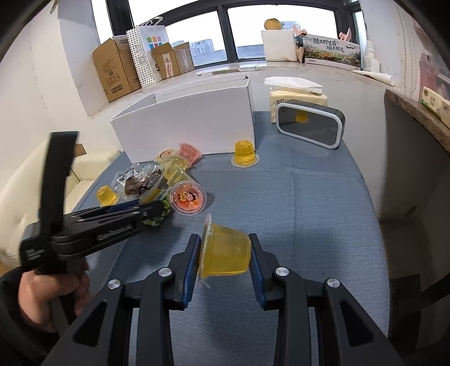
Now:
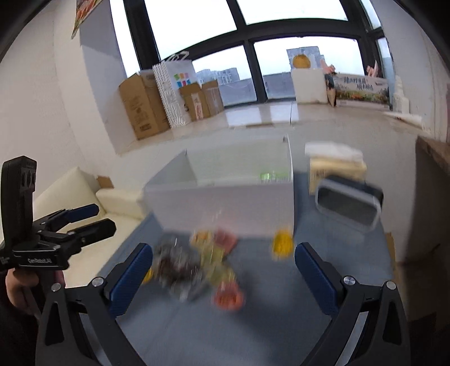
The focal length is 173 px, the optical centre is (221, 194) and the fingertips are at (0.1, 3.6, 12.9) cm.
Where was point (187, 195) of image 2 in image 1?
[150, 115]
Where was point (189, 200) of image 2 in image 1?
[153, 120]
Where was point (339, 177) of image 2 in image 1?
[299, 103]
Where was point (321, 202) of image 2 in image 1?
[283, 127]
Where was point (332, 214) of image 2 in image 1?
[295, 135]
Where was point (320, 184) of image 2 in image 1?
[279, 105]
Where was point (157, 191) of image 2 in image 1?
[121, 116]
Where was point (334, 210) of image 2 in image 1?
[297, 134]
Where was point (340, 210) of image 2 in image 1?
[303, 134]
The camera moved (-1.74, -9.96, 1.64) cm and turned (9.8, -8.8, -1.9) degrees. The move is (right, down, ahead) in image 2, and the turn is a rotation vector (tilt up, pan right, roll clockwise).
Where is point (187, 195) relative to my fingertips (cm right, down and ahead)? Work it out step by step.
In image 1: (150, 115)
Lens distortion: too large to triangulate
Depth ≈ 28.6 cm
Right of the camera ≈ -5.8 cm
Down from the camera ≈ 0.1 cm
From the fingertips = (right, down, depth) - fingertips = (-5.8, 0.1, 28.6) - (0.1, 3.6, 12.9) = (-5.9, -3.5, 15.7) cm
Between the fingers? no
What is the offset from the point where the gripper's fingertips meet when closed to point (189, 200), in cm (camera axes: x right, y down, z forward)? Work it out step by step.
In image 1: (153, 120)
Lens distortion: too large to triangulate
Depth ≈ 29.2 cm
Right of the camera = (x - centre x) · depth / focal length = (189 - 221) · 29.2 / 173 = -5.4 cm
Down from the camera = (y - centre y) · depth / focal length = (200 - 194) · 29.2 / 173 = 1.0 cm
From the fingertips = (right, down, depth) - fingertips = (-5.4, 1.0, 29.2) - (0.1, 3.6, 12.9) = (-5.5, -2.6, 16.3) cm
Between the fingers? no
